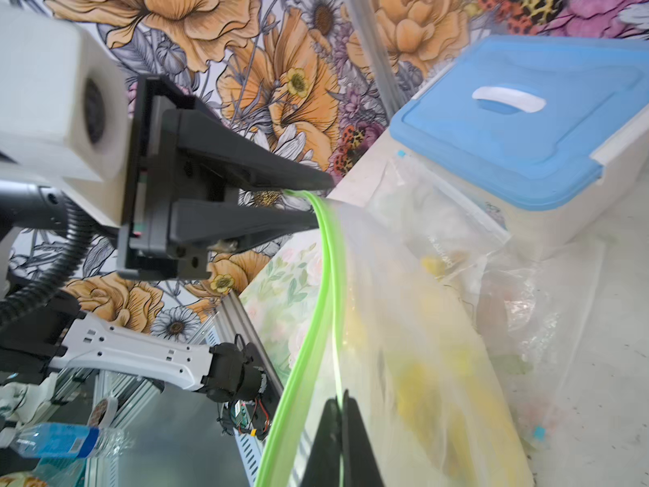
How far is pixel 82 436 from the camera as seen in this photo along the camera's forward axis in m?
0.656

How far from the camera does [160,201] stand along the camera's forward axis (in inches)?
5.83

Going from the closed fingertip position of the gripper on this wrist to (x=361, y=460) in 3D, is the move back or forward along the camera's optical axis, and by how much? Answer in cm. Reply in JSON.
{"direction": "back", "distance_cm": 3.0}

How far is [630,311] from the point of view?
325 millimetres

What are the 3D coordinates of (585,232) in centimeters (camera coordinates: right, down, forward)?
(40.6, -1.6, 39.9)

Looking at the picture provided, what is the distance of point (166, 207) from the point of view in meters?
0.147

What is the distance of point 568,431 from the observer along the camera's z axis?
30.1cm

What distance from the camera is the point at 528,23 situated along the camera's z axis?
46.3cm

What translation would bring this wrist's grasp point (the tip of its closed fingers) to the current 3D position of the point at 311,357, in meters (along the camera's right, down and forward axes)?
(-0.012, -0.012, 0.015)

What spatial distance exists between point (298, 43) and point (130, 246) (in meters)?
0.656

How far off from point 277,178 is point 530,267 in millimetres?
440

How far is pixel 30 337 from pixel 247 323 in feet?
1.277

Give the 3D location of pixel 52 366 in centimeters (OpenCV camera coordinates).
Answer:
(-34.2, 14.5, 36.0)

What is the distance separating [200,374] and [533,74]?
0.663m

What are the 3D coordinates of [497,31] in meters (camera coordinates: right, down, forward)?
(0.326, -0.370, 0.508)

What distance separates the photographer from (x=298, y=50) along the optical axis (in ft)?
2.139

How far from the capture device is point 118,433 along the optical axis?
71.8 centimetres

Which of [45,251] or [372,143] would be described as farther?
[372,143]

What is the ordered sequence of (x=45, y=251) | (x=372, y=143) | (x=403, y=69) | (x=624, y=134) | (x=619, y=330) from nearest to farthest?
(x=624, y=134) < (x=619, y=330) < (x=45, y=251) < (x=403, y=69) < (x=372, y=143)

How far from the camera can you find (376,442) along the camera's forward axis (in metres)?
0.128

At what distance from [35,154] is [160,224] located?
61 millimetres

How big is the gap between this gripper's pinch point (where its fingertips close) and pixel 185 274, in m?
0.119

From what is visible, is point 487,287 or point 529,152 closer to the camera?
point 529,152

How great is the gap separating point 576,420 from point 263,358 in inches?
20.96

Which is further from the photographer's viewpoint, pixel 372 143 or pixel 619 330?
pixel 372 143

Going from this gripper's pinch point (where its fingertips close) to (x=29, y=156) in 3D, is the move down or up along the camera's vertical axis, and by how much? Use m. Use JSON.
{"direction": "up", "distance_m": 0.079}

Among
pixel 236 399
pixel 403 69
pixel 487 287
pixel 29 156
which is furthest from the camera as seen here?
pixel 403 69
